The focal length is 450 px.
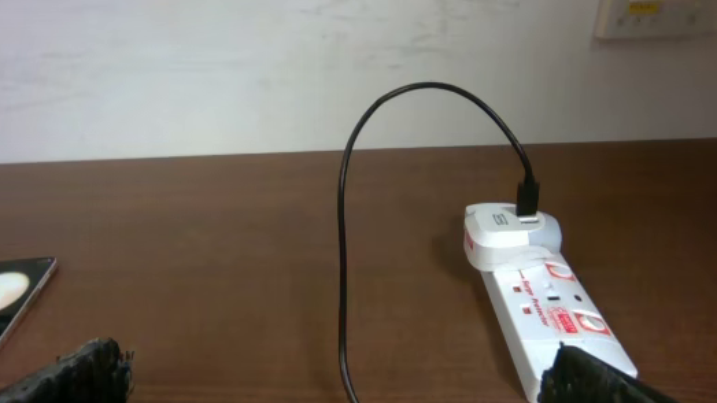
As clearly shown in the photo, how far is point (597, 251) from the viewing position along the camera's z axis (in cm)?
42.4

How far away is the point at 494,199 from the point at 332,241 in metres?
0.200

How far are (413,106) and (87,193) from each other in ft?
1.432

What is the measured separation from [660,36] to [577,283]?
0.400 m

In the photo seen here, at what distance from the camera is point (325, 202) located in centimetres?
51.5

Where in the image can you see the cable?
(344, 272)

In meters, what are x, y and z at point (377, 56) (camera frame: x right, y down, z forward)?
(0.024, -0.187, 0.576)

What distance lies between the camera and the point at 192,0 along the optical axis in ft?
1.739

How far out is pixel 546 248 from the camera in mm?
361

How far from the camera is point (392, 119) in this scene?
24.49 inches

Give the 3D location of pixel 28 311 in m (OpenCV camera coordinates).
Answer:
(-0.275, 0.092, 0.357)

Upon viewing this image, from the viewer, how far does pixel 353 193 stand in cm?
53.1

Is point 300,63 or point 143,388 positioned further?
point 300,63

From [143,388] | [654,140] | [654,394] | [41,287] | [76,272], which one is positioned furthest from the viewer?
[654,140]

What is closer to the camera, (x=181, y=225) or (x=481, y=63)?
(x=181, y=225)

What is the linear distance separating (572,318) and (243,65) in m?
0.471

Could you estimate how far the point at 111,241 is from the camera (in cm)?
44.8

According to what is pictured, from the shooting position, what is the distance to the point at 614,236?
0.445 m
